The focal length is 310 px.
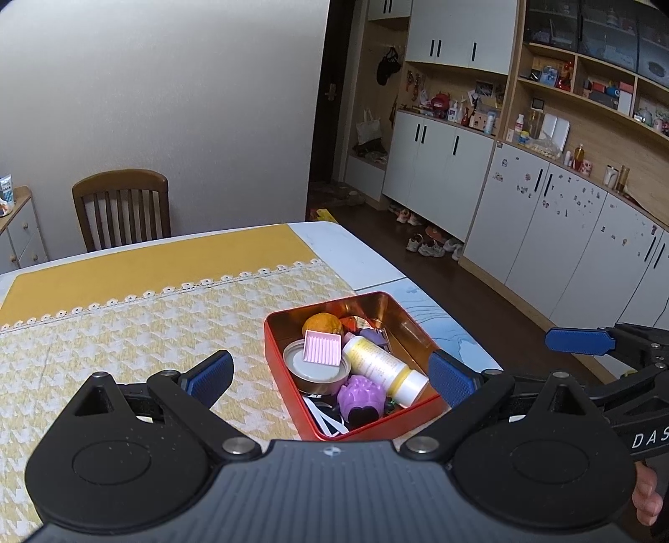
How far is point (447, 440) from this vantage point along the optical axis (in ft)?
0.199

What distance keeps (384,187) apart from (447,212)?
0.759 meters

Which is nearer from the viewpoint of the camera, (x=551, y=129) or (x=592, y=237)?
(x=592, y=237)

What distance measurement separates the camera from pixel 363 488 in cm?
4.8

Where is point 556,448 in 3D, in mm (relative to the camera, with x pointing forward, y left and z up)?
(48, -49, -37)

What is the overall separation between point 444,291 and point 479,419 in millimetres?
1978

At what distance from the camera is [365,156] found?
9.782ft

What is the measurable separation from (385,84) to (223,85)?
229.1cm

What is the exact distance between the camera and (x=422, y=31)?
1839 millimetres

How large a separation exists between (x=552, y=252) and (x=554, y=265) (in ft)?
0.260

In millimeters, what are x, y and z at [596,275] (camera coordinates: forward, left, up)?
(1293, -1499, 13)

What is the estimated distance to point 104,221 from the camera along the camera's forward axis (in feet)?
3.360

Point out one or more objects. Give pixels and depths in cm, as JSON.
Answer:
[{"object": "red tin box", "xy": [280, 359], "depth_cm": 32.1}, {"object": "round tin", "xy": [299, 370], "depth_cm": 32.5}, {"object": "yellow houndstooth tablecloth", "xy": [126, 334], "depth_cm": 38.5}, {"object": "pink ridged tray", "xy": [322, 347], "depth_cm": 35.7}, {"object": "wooden chair", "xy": [121, 207], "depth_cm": 102.2}, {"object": "purple spiky toy", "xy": [362, 395], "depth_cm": 30.7}]

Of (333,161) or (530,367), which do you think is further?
(333,161)

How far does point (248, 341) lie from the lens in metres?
0.418

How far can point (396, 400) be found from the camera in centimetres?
33.1

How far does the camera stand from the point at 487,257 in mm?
1987

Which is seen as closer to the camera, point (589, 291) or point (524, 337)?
point (589, 291)
